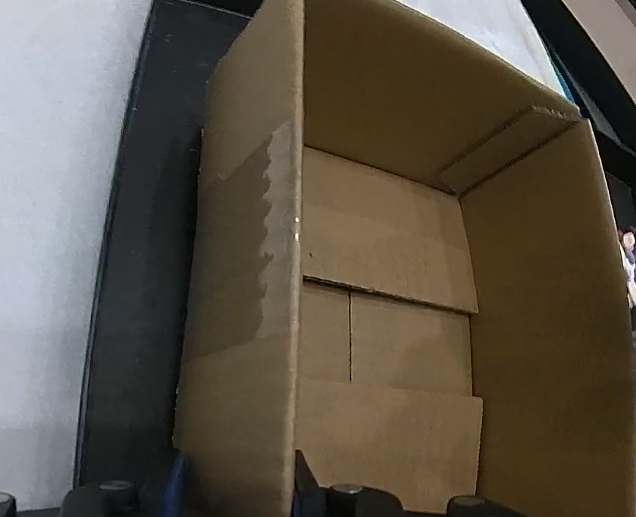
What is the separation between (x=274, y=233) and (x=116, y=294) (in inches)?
4.00

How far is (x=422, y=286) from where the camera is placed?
26.2cm

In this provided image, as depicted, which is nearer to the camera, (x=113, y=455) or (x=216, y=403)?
(x=216, y=403)

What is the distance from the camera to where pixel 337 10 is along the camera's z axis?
18.9 cm

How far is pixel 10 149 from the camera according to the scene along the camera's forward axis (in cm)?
21.1

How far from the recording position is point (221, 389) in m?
0.15

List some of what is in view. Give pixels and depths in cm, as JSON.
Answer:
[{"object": "cardboard box", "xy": [392, 310], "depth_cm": 25.5}]

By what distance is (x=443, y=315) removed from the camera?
26.8 cm

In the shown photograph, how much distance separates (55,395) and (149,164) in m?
0.11

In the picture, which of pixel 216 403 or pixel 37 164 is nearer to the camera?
pixel 216 403

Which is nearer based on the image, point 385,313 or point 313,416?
point 313,416

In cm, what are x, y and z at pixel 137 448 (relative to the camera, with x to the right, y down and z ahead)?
(-6.8, 7.2, 19.7)

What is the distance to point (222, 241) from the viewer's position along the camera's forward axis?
16.9cm

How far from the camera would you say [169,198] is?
9.36 inches

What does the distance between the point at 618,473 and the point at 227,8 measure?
29.5 cm

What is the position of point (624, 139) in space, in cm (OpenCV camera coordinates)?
(31.5, -12.9, 50.5)

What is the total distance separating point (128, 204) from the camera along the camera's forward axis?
8.94 inches

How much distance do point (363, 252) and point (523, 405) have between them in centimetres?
10.1
